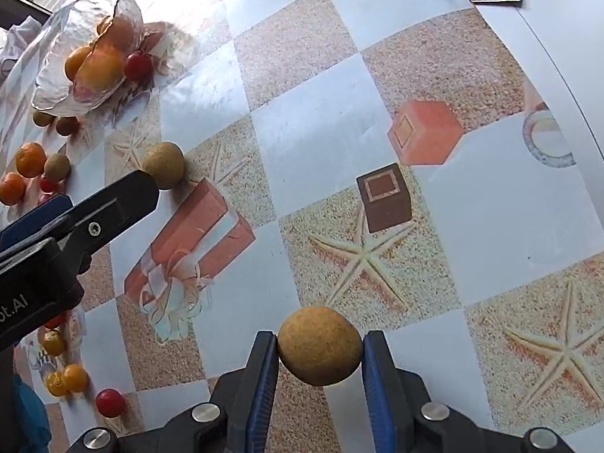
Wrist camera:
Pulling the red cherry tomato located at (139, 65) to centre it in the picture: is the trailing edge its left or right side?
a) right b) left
b)
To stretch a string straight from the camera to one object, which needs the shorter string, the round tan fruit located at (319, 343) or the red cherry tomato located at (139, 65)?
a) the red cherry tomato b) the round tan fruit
b)
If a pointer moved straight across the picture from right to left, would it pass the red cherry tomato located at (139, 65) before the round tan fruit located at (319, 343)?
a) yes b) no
b)
